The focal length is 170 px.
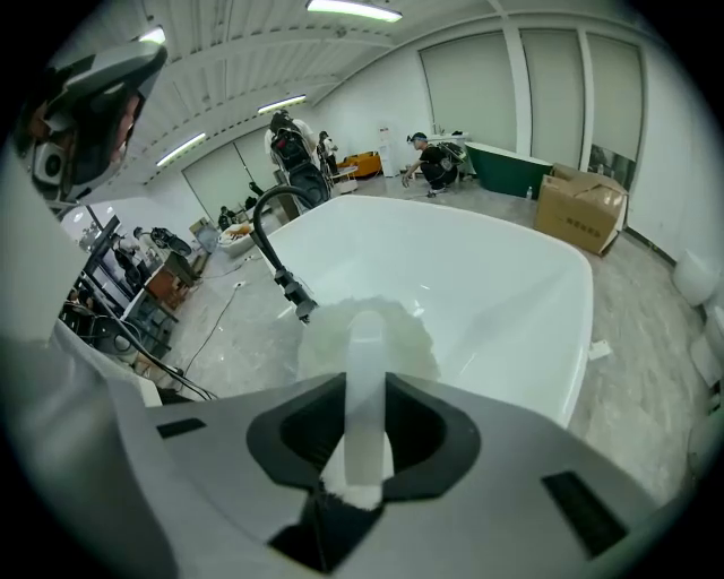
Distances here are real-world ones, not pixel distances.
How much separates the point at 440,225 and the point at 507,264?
32.4 centimetres

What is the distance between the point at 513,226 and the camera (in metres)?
0.48

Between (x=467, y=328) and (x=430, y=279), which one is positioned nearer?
(x=467, y=328)

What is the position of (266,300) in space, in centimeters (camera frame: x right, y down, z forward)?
(-95.5, 9.0, 150.6)

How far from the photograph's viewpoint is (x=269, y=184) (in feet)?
15.01

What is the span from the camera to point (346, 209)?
45.79 inches

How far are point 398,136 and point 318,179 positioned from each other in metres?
3.14

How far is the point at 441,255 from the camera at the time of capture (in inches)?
30.34

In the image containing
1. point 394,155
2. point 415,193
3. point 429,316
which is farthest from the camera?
point 394,155

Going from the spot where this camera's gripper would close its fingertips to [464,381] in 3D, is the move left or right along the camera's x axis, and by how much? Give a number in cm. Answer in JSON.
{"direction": "right", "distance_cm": 39.2}

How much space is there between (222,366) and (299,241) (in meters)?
1.19

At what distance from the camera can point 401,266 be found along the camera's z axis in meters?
1.02

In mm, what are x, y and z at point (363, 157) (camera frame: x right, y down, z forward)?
(-63, -3395, 3724)

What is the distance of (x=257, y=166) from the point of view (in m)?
4.10

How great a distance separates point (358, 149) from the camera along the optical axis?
401.7 centimetres

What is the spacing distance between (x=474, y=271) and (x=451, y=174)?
7.129ft

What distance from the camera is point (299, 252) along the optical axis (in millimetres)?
1119

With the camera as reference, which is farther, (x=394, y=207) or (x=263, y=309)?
(x=263, y=309)

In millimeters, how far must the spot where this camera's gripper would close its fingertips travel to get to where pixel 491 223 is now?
717

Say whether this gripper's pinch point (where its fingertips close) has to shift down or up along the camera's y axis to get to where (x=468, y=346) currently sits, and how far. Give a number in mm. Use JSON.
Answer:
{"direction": "down", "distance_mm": 188}

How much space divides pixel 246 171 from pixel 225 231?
300.3 cm

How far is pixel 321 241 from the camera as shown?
3.853ft

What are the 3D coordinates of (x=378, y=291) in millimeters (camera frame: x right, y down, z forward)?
(74, 2, 1031)

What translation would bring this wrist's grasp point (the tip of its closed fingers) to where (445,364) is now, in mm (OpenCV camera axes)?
(336, 255, 540)

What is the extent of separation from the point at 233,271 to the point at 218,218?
349.8 centimetres

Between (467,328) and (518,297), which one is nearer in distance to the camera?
(518,297)

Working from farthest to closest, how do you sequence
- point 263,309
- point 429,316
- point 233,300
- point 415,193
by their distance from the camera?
1. point 415,193
2. point 233,300
3. point 263,309
4. point 429,316
